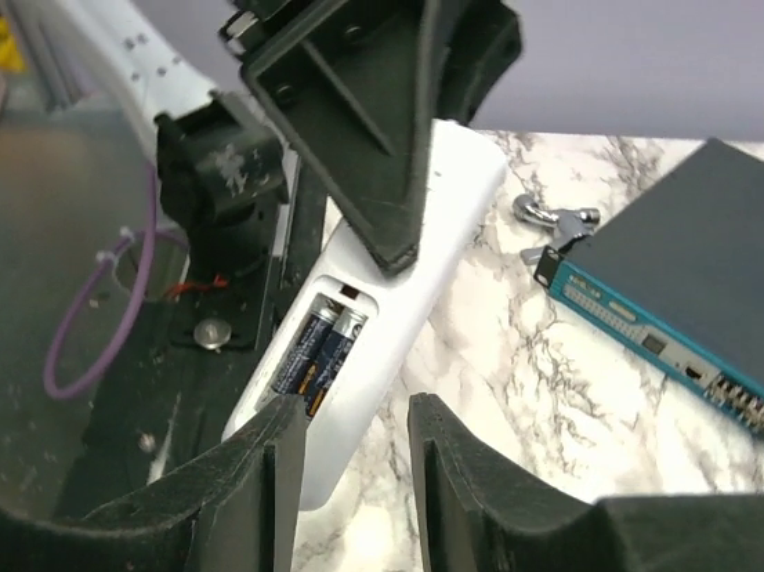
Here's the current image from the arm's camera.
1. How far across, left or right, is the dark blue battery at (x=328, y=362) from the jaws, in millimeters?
Something like 10 millimeters left.
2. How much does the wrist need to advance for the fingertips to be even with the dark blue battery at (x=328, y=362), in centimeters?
2.3 centimeters.
